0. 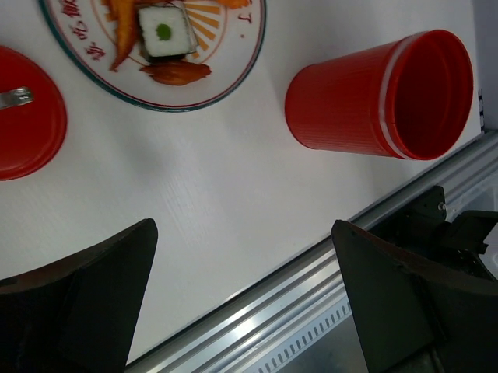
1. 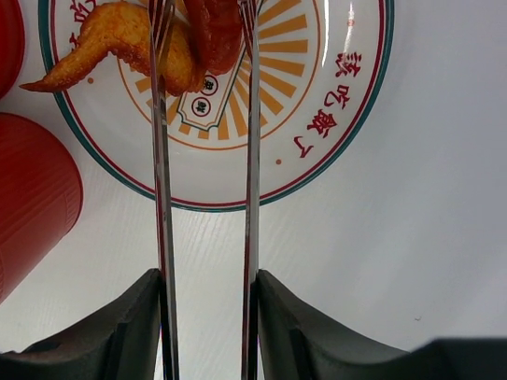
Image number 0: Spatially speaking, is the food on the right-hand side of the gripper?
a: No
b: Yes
a: No

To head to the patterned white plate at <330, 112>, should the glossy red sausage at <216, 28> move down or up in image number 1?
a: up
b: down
b: down

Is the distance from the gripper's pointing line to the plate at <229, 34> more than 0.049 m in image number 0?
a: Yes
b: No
b: No

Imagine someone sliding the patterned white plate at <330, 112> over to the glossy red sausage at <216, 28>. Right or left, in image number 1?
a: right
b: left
b: left

